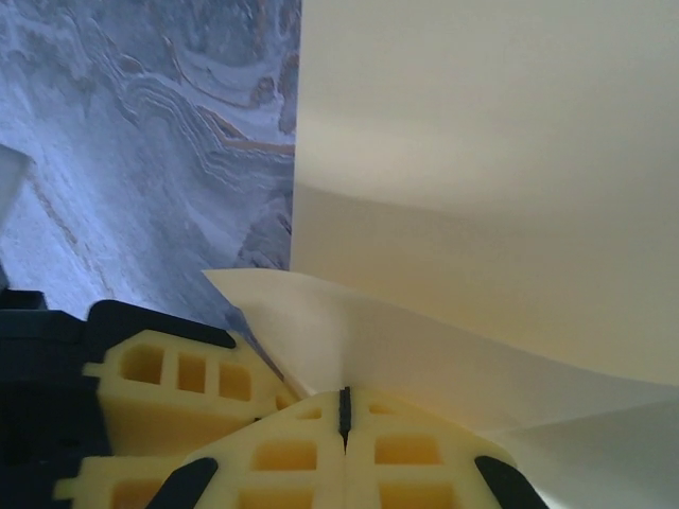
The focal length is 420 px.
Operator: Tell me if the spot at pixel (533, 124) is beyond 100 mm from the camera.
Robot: no
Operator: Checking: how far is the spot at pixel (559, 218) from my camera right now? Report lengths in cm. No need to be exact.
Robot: The depth is 7 cm.
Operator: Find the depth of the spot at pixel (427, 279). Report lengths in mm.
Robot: 90 mm, roughly.
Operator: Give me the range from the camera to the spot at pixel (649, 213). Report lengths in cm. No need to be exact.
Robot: Looks like 6 cm.
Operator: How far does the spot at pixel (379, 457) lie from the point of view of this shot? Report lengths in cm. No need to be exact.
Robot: About 7 cm from the camera.
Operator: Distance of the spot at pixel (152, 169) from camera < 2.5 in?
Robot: no
